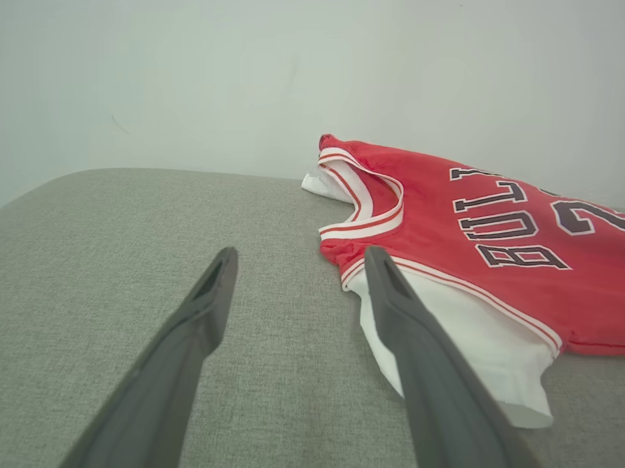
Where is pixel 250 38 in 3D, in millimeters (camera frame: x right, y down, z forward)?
(-101, -320, 515)

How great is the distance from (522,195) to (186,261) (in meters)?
0.309

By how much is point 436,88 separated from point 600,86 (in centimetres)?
29.1

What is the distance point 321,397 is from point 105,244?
230 millimetres

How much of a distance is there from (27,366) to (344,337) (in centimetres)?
20.0

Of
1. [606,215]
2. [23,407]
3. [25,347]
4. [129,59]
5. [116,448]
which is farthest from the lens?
[129,59]

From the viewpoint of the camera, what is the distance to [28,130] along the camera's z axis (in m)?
0.561

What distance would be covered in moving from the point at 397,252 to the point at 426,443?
0.696 ft

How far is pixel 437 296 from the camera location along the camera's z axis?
219 millimetres

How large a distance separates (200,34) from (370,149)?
369 mm

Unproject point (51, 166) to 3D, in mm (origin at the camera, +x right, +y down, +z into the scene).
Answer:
(-525, -138, 598)

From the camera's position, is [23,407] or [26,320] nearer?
[23,407]

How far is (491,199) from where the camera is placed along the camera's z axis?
310 mm

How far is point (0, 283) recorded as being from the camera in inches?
8.88

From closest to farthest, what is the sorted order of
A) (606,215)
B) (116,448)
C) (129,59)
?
(116,448) → (606,215) → (129,59)

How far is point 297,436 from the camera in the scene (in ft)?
0.528

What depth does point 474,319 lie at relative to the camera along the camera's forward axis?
0.207 metres

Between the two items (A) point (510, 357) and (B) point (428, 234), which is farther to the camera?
(B) point (428, 234)

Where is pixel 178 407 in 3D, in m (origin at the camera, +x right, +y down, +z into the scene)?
(-0.029, 0.038, 0.064)

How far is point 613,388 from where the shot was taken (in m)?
0.199

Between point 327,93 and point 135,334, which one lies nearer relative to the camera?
point 135,334

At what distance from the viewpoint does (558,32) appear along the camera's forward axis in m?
0.518

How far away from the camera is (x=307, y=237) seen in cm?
30.5
